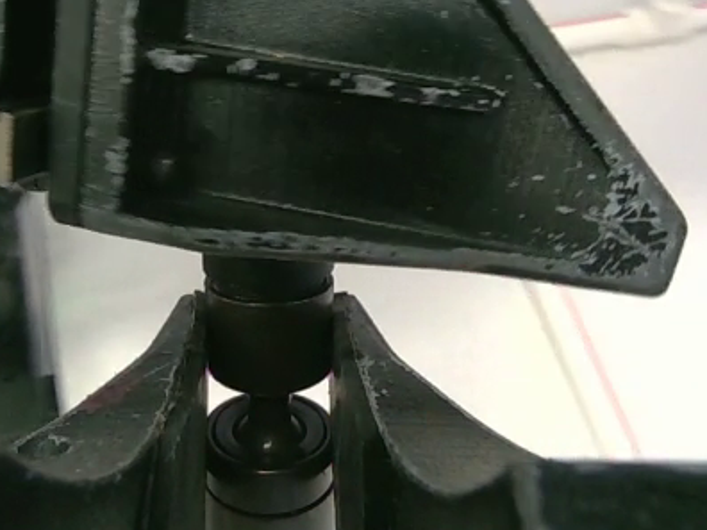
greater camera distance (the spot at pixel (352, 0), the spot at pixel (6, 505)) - The spot at pixel (352, 0).
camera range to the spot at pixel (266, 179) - 9.4 centimetres.
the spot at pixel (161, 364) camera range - 10.2 centimetres.
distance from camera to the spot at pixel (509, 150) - 9.4 centimetres.
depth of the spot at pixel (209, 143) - 9.1 centimetres.
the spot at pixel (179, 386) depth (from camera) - 9.5 centimetres.
